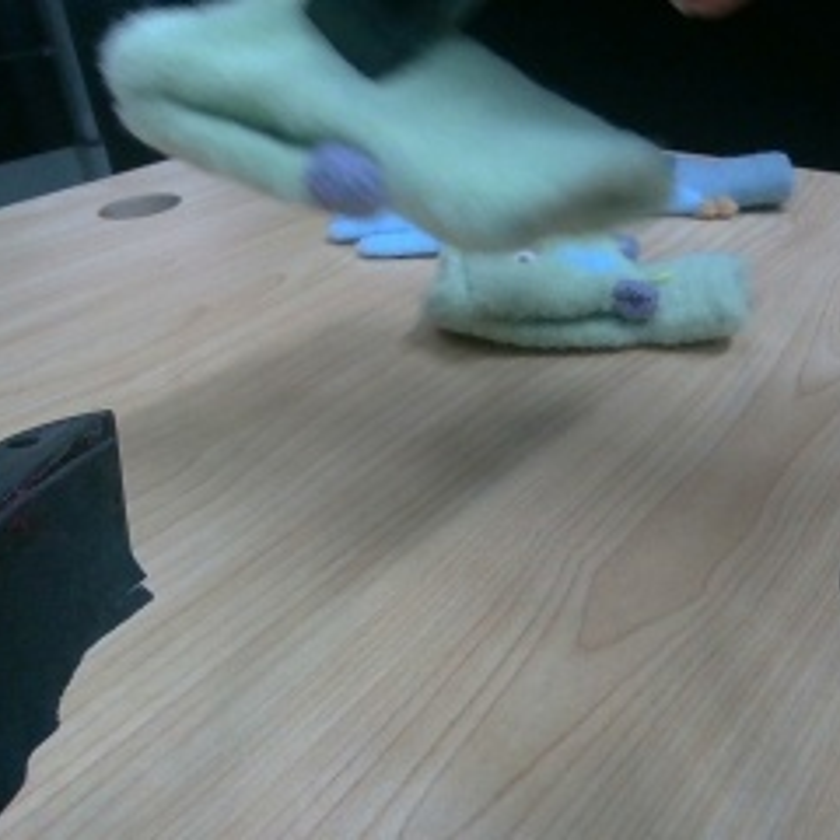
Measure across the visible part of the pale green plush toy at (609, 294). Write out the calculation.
Real size ≈ 11.2 cm
Endpoints: (428, 294), (747, 294)
Size in pixels = 747 - 428 = 319 px
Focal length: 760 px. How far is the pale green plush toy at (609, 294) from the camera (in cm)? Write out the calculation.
Distance = focal length * real size / size in pixels = 760 * 11.2 / 319 = 26.7 cm
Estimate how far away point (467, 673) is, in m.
0.16
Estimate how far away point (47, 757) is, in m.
0.15
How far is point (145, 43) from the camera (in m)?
0.16
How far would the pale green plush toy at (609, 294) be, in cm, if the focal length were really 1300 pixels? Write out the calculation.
Distance = focal length * real size / size in pixels = 1300 * 11.2 / 319 = 45.6 cm
